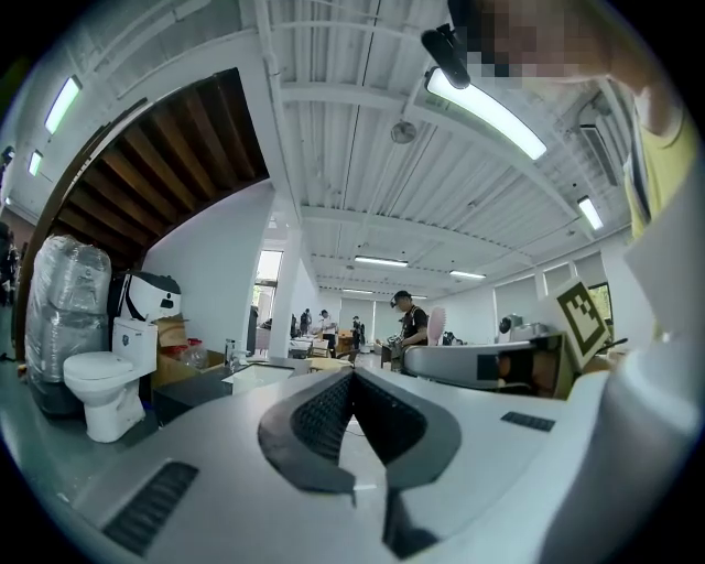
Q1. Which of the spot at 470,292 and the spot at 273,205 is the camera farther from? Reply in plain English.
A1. It's the spot at 470,292.

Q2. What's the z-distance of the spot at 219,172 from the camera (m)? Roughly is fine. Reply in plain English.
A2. Its depth is about 1.3 meters.

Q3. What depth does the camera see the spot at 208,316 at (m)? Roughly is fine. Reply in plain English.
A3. Estimated at 1.4 meters.

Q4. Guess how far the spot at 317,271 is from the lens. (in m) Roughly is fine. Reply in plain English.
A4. It's roughly 4.5 meters from the lens.

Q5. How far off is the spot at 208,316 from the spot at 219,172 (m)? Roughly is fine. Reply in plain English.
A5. Around 1.5 meters.

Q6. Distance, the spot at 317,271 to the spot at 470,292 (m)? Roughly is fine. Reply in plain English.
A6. They're about 4.9 meters apart.

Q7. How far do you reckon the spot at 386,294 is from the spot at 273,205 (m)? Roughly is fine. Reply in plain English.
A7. Close to 3.9 meters.

